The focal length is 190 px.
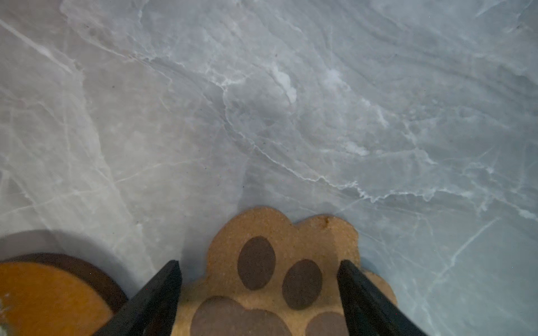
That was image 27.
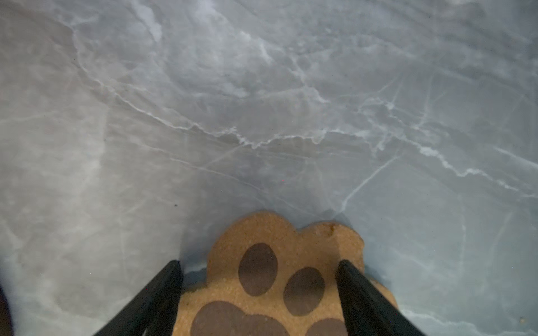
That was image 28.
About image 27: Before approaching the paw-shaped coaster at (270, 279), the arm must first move 0.005m right and 0.009m down.
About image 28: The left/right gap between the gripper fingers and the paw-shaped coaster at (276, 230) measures 0.009m right.
